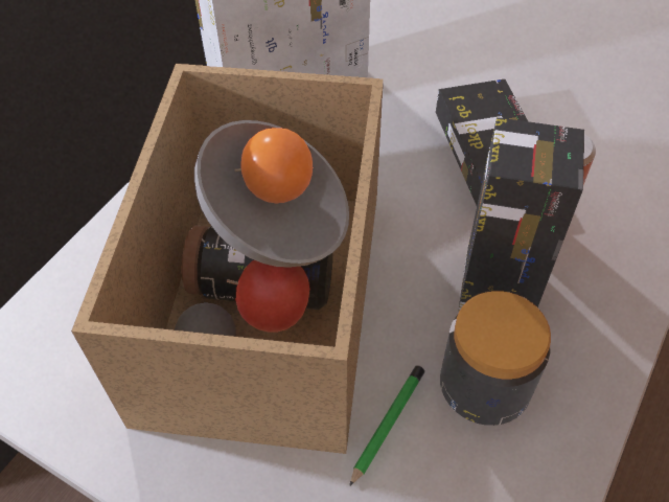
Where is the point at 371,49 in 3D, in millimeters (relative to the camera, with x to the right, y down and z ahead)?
(50, -269, 990)

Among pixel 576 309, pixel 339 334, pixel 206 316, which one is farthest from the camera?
pixel 576 309

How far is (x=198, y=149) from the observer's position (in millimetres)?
782

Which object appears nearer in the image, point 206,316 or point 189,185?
point 206,316

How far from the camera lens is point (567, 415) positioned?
26.48 inches

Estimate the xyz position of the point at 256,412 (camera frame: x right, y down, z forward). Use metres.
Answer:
(-0.064, 0.132, 0.607)

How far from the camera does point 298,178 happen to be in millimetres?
637

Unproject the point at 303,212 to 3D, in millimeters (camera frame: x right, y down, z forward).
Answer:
(-29, -35, 688)

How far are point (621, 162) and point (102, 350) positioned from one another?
619 millimetres

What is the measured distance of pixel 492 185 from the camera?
1.937ft

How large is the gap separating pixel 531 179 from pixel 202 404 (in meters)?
0.320

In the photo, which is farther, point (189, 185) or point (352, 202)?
point (352, 202)

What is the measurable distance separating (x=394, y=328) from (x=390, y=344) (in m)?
0.018

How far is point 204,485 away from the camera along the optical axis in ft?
2.091

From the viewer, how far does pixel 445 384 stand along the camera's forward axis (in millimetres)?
663

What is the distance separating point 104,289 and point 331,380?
18.6 centimetres

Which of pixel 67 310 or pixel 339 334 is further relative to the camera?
pixel 67 310

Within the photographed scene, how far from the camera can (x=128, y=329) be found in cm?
53.4

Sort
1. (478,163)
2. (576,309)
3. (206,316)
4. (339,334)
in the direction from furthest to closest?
1. (478,163)
2. (576,309)
3. (206,316)
4. (339,334)

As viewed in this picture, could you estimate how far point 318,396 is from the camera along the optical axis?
0.569 m

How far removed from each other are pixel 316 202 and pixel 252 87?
0.130 metres

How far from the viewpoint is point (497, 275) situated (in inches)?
26.82

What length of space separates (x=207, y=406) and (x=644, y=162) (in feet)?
1.890
